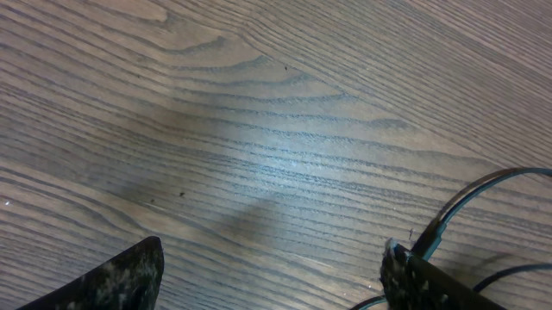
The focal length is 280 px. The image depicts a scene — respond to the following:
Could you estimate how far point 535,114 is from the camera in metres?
0.240

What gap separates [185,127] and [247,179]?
0.052 meters

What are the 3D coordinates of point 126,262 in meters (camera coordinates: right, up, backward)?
(-0.040, -0.028, -0.073)

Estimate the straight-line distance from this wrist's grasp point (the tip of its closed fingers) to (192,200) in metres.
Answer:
0.099

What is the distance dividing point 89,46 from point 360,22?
18.8 centimetres

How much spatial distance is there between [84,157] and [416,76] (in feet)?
0.786

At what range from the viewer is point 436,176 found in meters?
0.216

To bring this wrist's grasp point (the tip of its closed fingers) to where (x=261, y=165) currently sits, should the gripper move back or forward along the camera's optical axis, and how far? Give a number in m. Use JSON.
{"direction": "forward", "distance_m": 0.094}

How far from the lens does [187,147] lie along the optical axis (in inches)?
7.10

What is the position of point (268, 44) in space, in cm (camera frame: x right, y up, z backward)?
(-0.6, 7.8, -19.6)

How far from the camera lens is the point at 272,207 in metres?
0.189

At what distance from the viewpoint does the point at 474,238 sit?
0.721 feet

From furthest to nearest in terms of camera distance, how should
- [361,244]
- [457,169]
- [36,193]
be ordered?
[457,169] → [361,244] → [36,193]

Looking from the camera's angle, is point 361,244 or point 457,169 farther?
point 457,169

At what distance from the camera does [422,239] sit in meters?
0.210

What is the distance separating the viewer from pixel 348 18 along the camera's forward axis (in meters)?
0.210

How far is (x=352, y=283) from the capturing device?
7.75 inches

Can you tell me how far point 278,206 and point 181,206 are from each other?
63 millimetres

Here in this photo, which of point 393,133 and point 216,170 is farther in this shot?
point 393,133

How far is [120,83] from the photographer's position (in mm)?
175

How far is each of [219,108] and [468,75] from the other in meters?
0.204

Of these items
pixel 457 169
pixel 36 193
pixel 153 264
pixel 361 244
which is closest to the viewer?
pixel 153 264

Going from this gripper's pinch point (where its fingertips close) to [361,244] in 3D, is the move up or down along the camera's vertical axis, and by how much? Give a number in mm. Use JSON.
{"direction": "down", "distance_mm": 30}

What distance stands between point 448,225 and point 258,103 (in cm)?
17.2

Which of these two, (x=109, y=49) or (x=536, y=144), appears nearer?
(x=109, y=49)

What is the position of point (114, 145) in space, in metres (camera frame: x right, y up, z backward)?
(-0.100, 0.006, -0.172)

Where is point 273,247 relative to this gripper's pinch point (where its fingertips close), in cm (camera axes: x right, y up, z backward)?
(-0.1, -2.8, -9.2)
